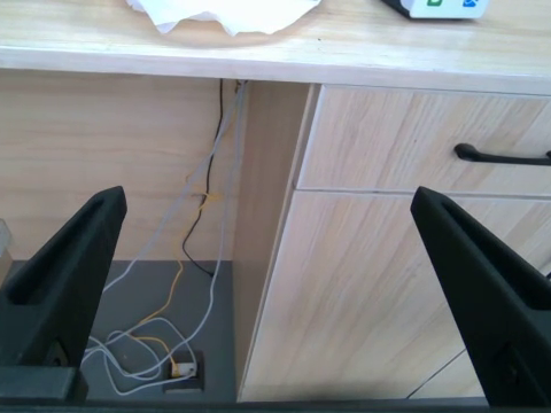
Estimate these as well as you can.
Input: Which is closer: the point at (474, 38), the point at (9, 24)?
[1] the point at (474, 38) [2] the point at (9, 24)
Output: 2
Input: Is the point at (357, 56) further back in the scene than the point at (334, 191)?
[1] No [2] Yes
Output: 1
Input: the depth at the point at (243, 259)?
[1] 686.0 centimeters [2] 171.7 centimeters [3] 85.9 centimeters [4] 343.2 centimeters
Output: 3
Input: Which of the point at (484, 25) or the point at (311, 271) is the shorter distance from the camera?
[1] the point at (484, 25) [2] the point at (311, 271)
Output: 1
